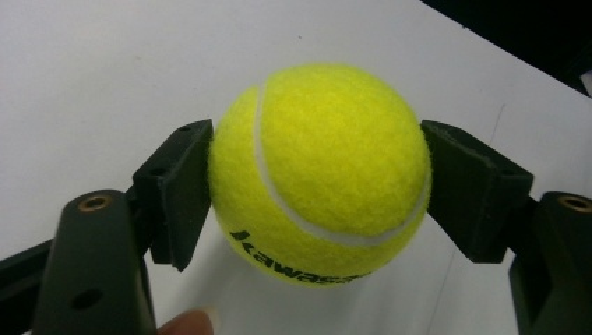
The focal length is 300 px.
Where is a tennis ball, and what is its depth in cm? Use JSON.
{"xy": [319, 169], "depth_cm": 6.8}
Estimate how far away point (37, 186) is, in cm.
13.7
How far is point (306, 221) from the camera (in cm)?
7.0
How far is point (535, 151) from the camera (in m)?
0.213
